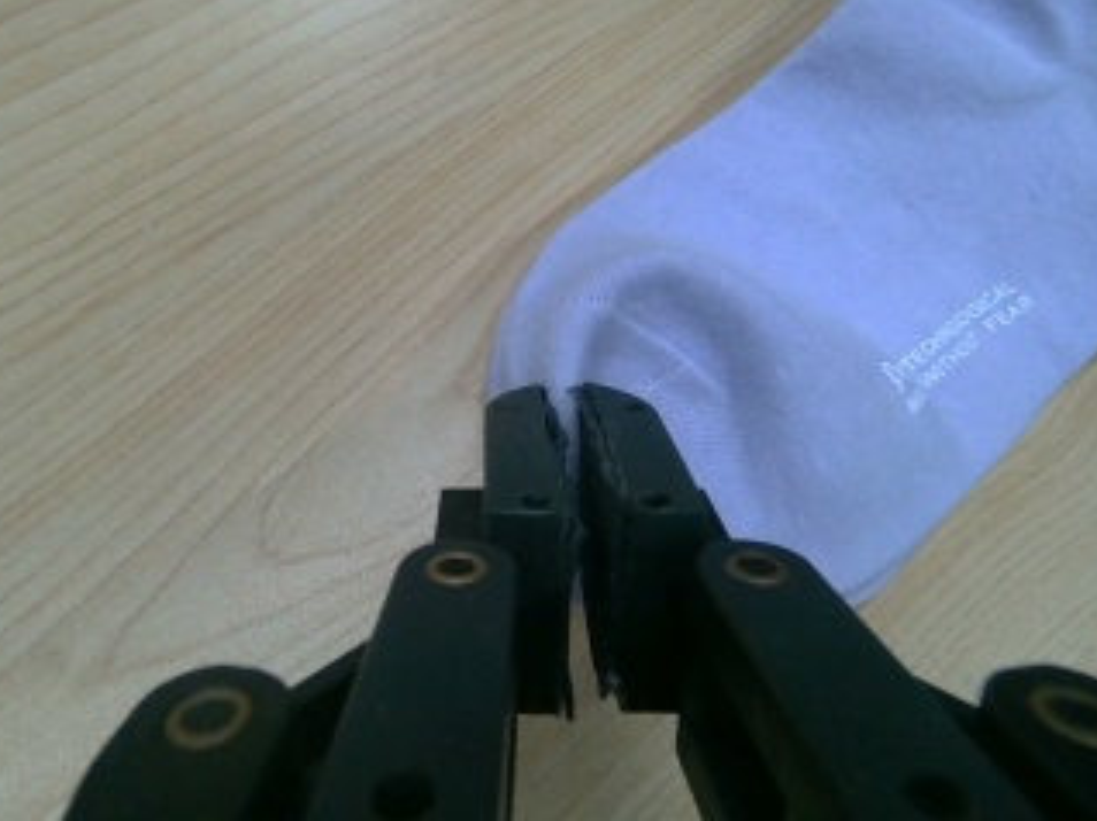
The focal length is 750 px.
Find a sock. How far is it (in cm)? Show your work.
Pixel: (860, 270)
Edge pixels: (753, 94), (1045, 398)
Span in pixels = √((1045 - 753)² + (398 - 94)²) = 422 px
Real span ≈ 7.7 cm
Distance = focal length × real span / span in pixels = 750 × 7.7 / 422 = 13.7 cm
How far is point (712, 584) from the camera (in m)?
0.067
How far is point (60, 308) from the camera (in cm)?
13.7
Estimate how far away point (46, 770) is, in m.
0.109
